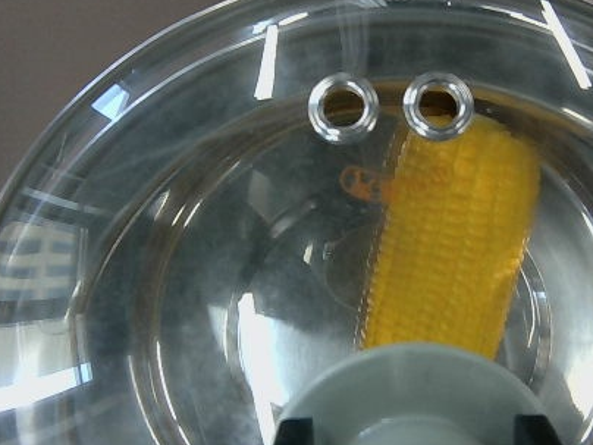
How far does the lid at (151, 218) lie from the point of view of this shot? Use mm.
~218 mm

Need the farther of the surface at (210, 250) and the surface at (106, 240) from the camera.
The surface at (210, 250)

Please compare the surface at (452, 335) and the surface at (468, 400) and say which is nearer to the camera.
The surface at (468, 400)

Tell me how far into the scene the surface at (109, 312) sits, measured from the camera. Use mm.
~216 mm

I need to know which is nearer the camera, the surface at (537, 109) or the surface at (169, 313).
The surface at (537, 109)

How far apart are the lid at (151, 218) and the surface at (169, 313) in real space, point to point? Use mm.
~53 mm

